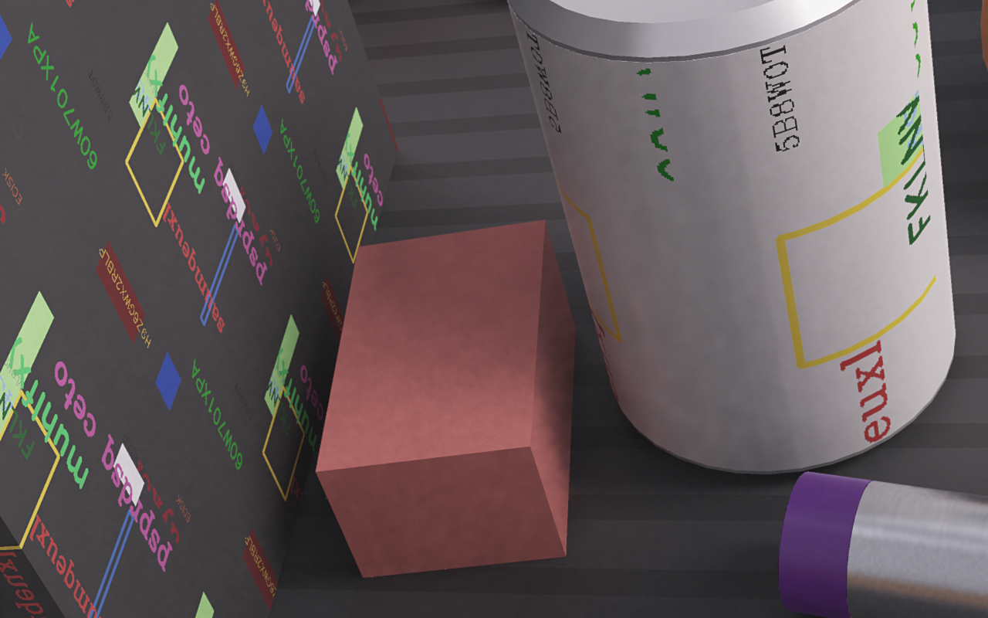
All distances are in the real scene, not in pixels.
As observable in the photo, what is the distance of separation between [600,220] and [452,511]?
0.07m

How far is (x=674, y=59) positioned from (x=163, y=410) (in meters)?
0.11

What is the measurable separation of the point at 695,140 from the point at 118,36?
10.6 centimetres

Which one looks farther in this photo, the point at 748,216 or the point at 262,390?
the point at 262,390

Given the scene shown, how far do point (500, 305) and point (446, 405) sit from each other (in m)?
0.03

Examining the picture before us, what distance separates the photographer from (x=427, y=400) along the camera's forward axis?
34.4cm

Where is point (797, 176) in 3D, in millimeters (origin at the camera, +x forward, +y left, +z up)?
(298, -52, 23)

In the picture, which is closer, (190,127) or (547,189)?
(190,127)

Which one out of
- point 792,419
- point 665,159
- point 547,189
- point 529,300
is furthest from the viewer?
point 547,189

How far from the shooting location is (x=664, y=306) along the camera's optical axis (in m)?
0.32

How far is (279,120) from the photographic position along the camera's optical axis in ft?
1.26

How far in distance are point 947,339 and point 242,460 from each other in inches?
5.71

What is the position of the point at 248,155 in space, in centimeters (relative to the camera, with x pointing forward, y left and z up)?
(36.6, 5.2, 3.2)

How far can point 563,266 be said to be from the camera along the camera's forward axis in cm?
41.7

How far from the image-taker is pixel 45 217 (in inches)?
11.05

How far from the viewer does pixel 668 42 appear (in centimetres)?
28.3

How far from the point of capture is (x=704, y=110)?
288mm

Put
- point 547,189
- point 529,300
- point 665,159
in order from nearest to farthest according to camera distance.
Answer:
point 665,159 → point 529,300 → point 547,189

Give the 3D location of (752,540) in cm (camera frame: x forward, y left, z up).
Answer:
(34.1, -5.1, -4.6)

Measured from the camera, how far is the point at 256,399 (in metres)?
0.36

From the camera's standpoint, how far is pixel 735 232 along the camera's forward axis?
0.30m

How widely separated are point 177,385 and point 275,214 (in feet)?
0.22
